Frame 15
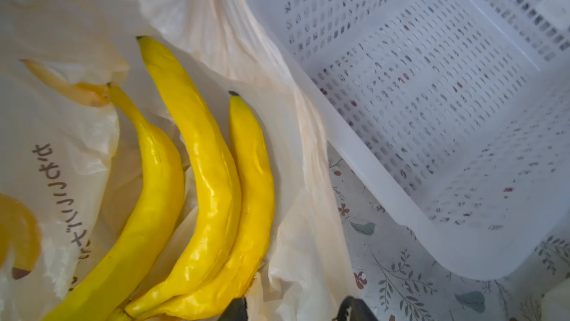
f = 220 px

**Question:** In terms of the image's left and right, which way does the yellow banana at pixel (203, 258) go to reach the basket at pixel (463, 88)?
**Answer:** right

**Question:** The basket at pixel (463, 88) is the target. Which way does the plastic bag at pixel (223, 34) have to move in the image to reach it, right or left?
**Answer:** right

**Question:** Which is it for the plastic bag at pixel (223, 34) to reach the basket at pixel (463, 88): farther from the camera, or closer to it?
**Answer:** farther

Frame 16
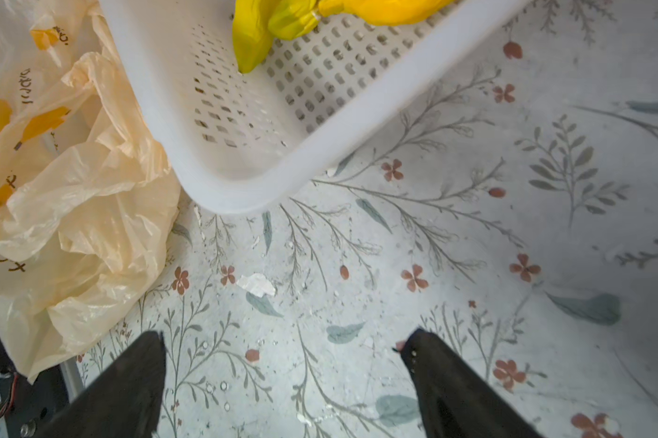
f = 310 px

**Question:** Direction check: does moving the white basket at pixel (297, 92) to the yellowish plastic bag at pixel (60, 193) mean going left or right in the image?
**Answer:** left

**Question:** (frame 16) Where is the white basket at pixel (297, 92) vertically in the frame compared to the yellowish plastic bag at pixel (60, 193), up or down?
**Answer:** up

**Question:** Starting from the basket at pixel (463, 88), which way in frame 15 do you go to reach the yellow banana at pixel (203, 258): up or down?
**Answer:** down

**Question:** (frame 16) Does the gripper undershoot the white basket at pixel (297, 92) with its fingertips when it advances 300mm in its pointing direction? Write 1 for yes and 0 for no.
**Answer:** 0

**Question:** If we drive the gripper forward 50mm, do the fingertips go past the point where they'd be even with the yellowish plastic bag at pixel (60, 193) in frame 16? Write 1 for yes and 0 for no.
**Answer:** 0

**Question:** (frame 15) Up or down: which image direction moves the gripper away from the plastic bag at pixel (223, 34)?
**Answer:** down

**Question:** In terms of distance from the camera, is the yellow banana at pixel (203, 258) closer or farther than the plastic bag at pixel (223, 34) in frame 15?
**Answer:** farther

